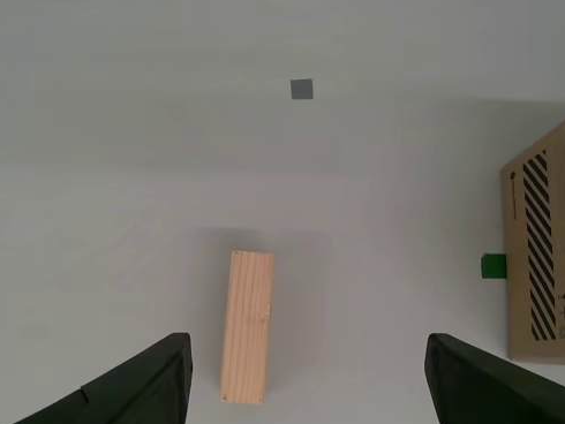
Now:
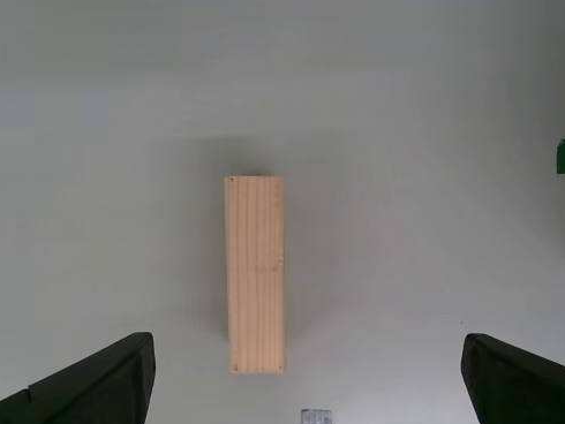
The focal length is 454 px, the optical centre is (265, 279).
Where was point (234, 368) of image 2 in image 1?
[223, 397]
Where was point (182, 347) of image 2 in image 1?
hidden
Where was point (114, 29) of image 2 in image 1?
[162, 147]
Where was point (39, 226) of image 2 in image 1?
[79, 280]
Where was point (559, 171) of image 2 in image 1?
[483, 276]
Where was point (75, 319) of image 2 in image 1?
[92, 358]
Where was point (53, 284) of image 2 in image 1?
[80, 327]
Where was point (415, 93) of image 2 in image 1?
[376, 211]
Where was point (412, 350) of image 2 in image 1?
[370, 410]
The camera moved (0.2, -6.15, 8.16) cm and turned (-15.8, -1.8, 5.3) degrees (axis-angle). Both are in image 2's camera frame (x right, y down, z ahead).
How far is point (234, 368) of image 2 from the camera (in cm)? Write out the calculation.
Same point in image 1: (223, 397)
Lens distortion: small
Corrected for the turn = (223, 397) rotated by (15.8, 1.8, -5.3) degrees = (244, 272)
Disparity in y = 272 - 368 = -96 px
Pixels from centre = 272 - 279 = -7 px
Depth = (focal length * move down - pixels from centre * move ahead) / disparity = (454 * (-6.15) - (-7) * 8.16) / (-96) = (-2792.1 - (-57.12)) / (-96) = -2734.98 / (-96) = 28.5 cm
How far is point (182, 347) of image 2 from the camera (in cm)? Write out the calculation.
Same point in image 1: hidden, so can't triangulate
Estimated depth: about 35.3 cm
